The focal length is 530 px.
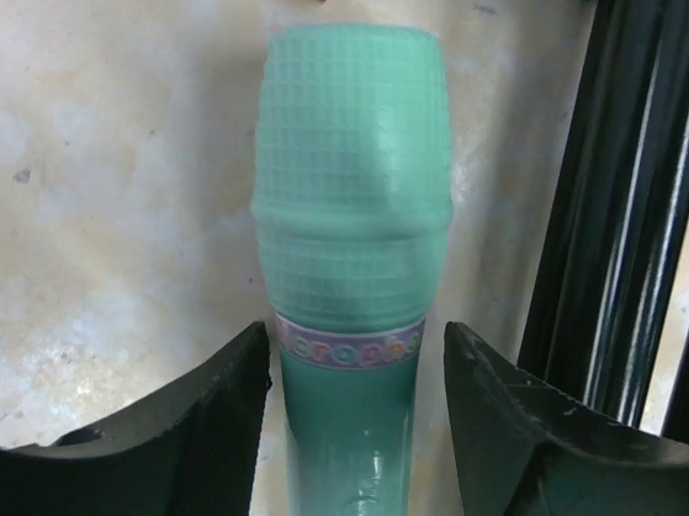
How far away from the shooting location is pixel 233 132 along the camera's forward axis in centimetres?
14.0

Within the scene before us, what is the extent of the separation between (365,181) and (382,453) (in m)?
0.07

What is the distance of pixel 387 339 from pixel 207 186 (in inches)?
2.46

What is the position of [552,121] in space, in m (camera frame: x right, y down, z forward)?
(0.063, -0.041, 0.159)

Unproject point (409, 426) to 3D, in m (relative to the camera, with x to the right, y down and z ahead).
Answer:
(0.017, 0.045, 0.141)

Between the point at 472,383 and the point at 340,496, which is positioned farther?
the point at 340,496

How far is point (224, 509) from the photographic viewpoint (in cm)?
9.7

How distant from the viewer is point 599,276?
0.12 m

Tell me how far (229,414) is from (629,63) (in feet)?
0.36

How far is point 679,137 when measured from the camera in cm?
11.6

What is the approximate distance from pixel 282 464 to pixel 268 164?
0.10m

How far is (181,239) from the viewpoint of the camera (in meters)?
0.14

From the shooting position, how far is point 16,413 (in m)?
0.14

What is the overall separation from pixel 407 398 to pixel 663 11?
10.5 cm

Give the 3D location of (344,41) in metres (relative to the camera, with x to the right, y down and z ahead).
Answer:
(0.000, -0.041, 0.102)

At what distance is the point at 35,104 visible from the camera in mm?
129

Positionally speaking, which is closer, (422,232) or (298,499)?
(422,232)

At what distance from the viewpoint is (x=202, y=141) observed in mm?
139

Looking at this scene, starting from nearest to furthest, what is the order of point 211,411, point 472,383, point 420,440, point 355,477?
point 211,411, point 472,383, point 355,477, point 420,440

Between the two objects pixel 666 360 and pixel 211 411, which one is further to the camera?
pixel 666 360

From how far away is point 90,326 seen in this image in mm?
143

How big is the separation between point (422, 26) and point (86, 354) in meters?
0.13

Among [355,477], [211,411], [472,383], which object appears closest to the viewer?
[211,411]
